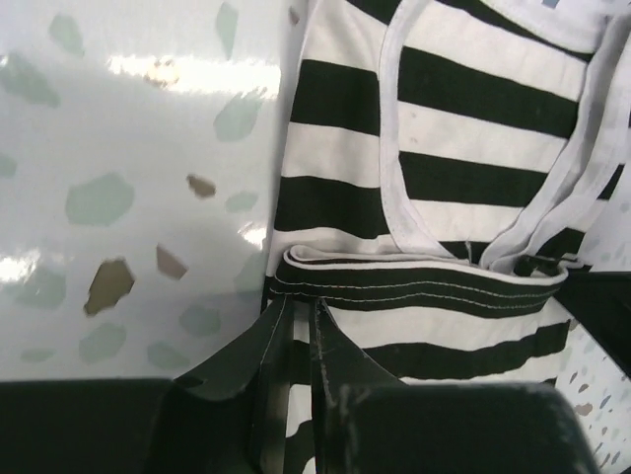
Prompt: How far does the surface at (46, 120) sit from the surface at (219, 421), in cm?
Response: 10.1 cm

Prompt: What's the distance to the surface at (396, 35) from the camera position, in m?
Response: 0.141 m

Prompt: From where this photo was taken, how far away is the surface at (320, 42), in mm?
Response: 130 mm

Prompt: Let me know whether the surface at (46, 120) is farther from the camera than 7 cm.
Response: yes

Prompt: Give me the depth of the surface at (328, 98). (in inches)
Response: 5.3 in

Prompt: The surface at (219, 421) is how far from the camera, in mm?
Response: 46 mm

